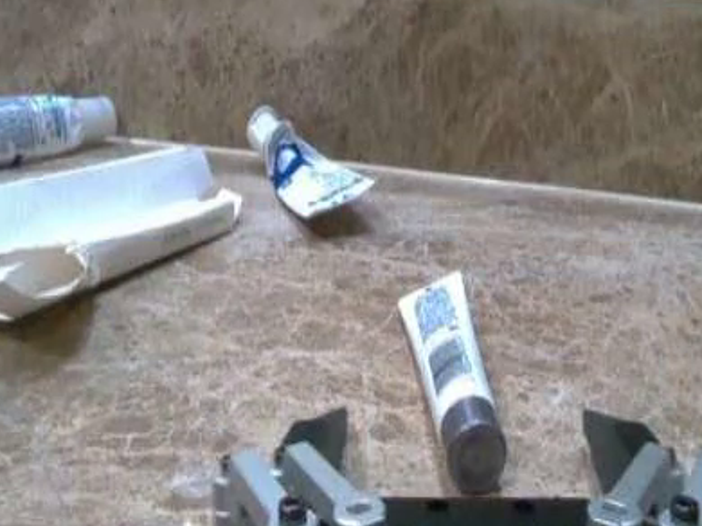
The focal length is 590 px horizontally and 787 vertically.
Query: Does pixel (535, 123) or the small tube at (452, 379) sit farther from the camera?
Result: pixel (535, 123)
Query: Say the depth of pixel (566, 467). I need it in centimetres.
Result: Estimated at 21.1 centimetres.
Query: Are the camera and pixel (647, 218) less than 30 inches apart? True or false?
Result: True
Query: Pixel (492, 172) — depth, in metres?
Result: It's roughly 0.477 metres from the lens.
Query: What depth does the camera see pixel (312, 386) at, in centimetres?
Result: 25.2 centimetres or so.
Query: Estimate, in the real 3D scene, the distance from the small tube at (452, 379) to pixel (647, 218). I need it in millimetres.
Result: I'd say 276 millimetres.
